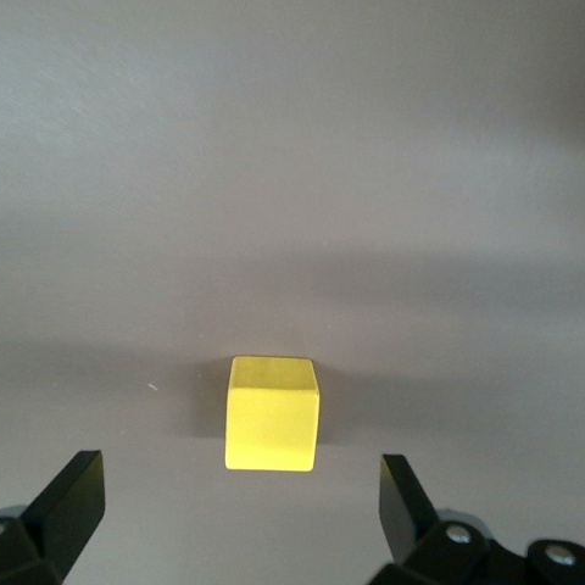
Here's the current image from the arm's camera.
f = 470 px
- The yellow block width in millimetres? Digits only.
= 49
